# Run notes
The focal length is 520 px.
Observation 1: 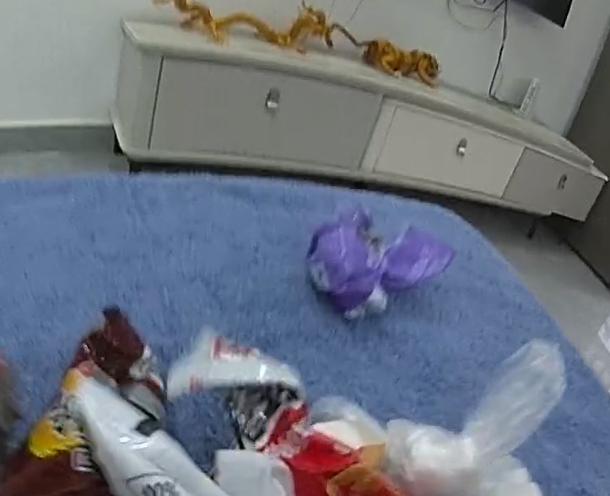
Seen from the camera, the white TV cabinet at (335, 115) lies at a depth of 1.32 m.
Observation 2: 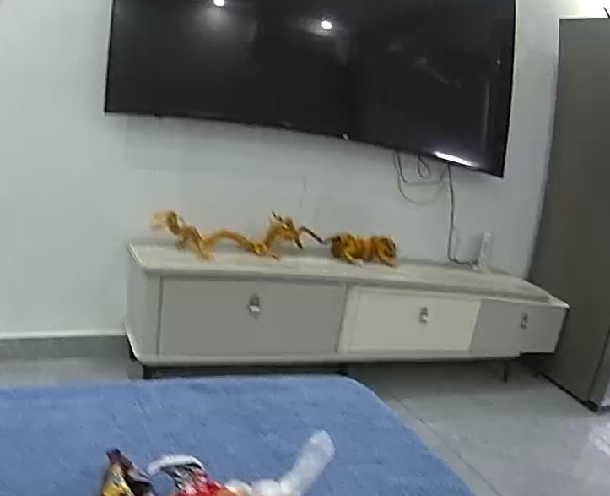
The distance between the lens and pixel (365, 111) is 1.76 m.
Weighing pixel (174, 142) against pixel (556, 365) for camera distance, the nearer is pixel (174, 142).
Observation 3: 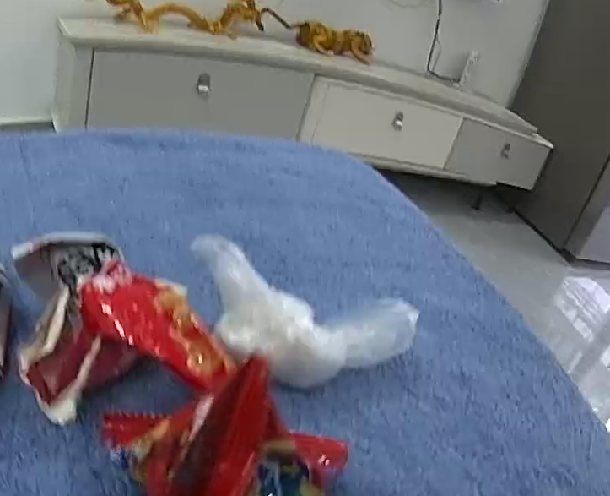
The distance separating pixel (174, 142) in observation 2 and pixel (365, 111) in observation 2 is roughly 0.66 m.
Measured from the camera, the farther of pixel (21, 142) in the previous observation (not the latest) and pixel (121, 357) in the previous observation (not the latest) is pixel (121, 357) in the previous observation (not the latest).
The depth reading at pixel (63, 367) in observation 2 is 1.50 m.
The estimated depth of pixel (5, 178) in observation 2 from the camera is 1.38 m.
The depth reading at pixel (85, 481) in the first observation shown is 0.12 m.
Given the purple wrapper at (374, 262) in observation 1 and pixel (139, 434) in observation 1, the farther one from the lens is the purple wrapper at (374, 262) in observation 1.
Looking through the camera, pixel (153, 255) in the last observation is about 0.26 m away.
